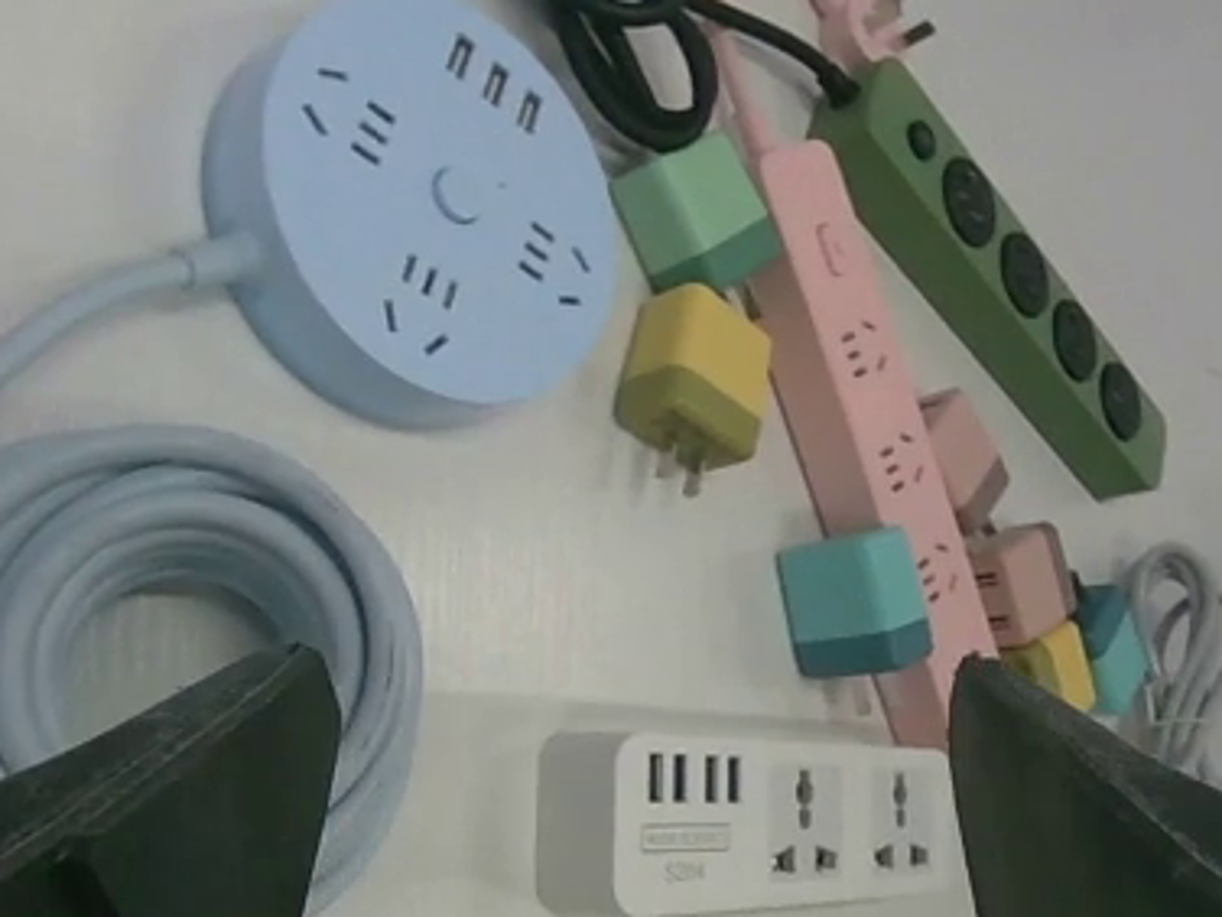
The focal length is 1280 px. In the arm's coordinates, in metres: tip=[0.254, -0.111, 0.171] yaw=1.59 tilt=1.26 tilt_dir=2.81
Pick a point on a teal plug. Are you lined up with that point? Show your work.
Teal plug: at (697, 219)
Spot straight below the gripper: (77, 724)
Offset right in the image ≈ 0.159 m
Offset up in the image ≈ 0.161 m
Image right, in the arm's axes = (cos(yaw), sin(yaw)) = (cos(1.59), sin(1.59)) = (-0.019, 1.000)
Image up, in the arm's axes = (-sin(yaw), cos(yaw)) = (-1.000, -0.019)
Move = offset right · image right + offset up · image up = 0.159 · (-0.019, 1.000) + 0.161 · (-1.000, -0.019) = (-0.164, 0.156) m
New position = tip + move = (0.254, -0.111) + (-0.164, 0.156) = (0.090, 0.045) m
Distance to move = √((-0.164)² + 0.156²) = 0.226 m
Lined up (within 0.02 m)? 0.226 ≥ 0.02, so no
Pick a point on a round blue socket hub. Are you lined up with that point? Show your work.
Round blue socket hub: at (407, 164)
Spot straight below the gripper: (77, 724)
Offset right in the image ≈ 0.054 m
Offset up in the image ≈ 0.138 m
Image right, in the arm's axes = (cos(yaw), sin(yaw)) = (cos(1.59), sin(1.59)) = (-0.019, 1.000)
Image up, in the arm's axes = (-sin(yaw), cos(yaw)) = (-1.000, -0.019)
Move = offset right · image right + offset up · image up = 0.054 · (-0.019, 1.000) + 0.138 · (-1.000, -0.019) = (-0.139, 0.051) m
New position = tip + move = (0.254, -0.111) + (-0.139, 0.051) = (0.115, -0.060) m
Distance to move = √((-0.139)² + 0.051²) = 0.148 m
Lined up (within 0.02 m)? 0.148 ≥ 0.02, so no
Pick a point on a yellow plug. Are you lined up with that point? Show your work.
Yellow plug: at (697, 388)
Spot straight below the gripper: (77, 724)
Offset right in the image ≈ 0.159 m
Offset up in the image ≈ 0.106 m
Image right, in the arm's axes = (cos(yaw), sin(yaw)) = (cos(1.59), sin(1.59)) = (-0.019, 1.000)
Image up, in the arm's axes = (-sin(yaw), cos(yaw)) = (-1.000, -0.019)
Move = offset right · image right + offset up · image up = 0.159 · (-0.019, 1.000) + 0.106 · (-1.000, -0.019) = (-0.109, 0.157) m
New position = tip + move = (0.254, -0.111) + (-0.109, 0.157) = (0.145, 0.046) m
Distance to move = √((-0.109)² + 0.157²) = 0.191 m
Lined up (within 0.02 m)? 0.191 ≥ 0.02, so no
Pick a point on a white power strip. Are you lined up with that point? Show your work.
White power strip: at (658, 821)
Spot straight below the gripper: (77, 724)
Offset right in the image ≈ 0.143 m
Offset up in the image ≈ -0.019 m
Image right, in the arm's axes = (cos(yaw), sin(yaw)) = (cos(1.59), sin(1.59)) = (-0.019, 1.000)
Image up, in the arm's axes = (-sin(yaw), cos(yaw)) = (-1.000, -0.019)
Move = offset right · image right + offset up · image up = 0.143 · (-0.019, 1.000) + (-0.019) · (-1.000, -0.019) = (0.016, 0.143) m
New position = tip + move = (0.254, -0.111) + (0.016, 0.143) = (0.270, 0.032) m
Distance to move = √(0.016² + 0.143²) = 0.144 m
Lined up (within 0.02 m)? 0.144 ≥ 0.02, so no
